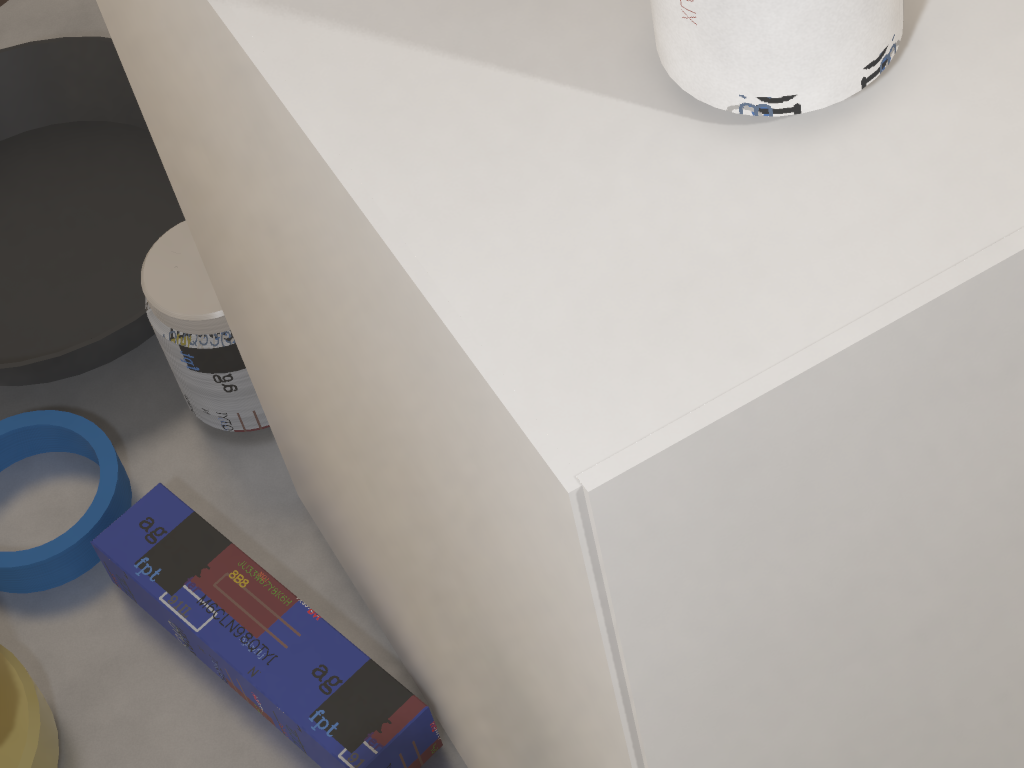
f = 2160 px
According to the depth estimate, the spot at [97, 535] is 105.7 cm from the camera.
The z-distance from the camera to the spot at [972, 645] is 61.2 cm.
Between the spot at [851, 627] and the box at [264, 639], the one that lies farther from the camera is the box at [264, 639].
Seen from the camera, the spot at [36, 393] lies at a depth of 113.9 cm.
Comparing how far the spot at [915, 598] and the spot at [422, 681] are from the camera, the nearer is the spot at [915, 598].
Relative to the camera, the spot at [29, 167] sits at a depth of 123.7 cm.
